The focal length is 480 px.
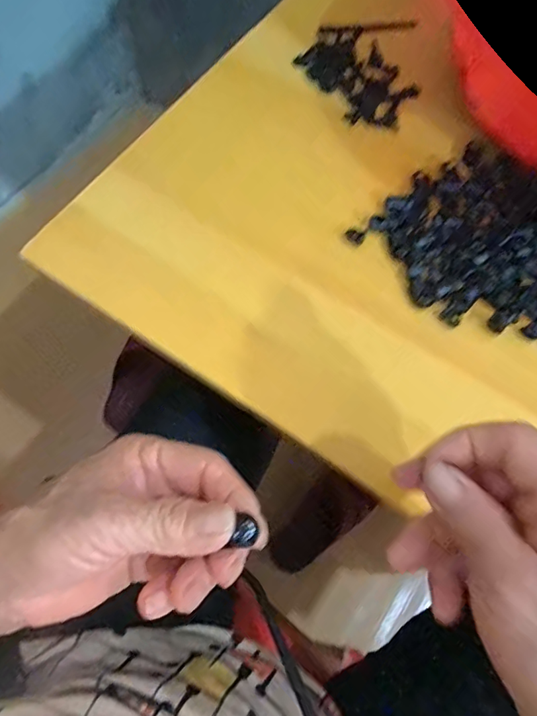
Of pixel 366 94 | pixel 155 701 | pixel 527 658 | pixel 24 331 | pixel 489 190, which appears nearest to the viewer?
pixel 527 658

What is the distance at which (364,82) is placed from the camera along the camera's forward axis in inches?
16.25

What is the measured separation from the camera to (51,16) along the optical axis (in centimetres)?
81.1

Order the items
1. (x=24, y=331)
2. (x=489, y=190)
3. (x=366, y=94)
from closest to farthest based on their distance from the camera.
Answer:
(x=489, y=190) → (x=366, y=94) → (x=24, y=331)

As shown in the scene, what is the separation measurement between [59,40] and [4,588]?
95.3 cm

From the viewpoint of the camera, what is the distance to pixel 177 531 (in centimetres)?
19.7

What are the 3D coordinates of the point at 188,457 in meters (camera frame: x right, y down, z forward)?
(-0.038, 0.047, 0.228)

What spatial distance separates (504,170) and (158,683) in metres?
0.42

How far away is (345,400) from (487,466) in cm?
12.4

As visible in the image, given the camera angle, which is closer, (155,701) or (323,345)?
(155,701)

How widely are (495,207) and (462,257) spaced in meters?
0.05

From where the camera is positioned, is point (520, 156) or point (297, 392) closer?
point (297, 392)

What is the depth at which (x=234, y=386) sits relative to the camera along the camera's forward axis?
0.33 m

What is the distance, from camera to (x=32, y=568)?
198 mm

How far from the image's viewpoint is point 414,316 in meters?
0.33

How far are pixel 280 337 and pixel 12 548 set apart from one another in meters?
0.20

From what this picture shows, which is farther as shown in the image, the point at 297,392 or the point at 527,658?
the point at 297,392

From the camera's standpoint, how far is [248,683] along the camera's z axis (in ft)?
0.92

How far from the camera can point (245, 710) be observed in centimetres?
25.7

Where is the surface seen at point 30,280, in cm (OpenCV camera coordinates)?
(-43.8, -14.2, 89.0)

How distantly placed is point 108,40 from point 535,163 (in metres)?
0.85

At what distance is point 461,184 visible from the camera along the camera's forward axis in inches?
14.57

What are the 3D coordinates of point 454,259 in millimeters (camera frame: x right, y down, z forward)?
(132, -70, 342)
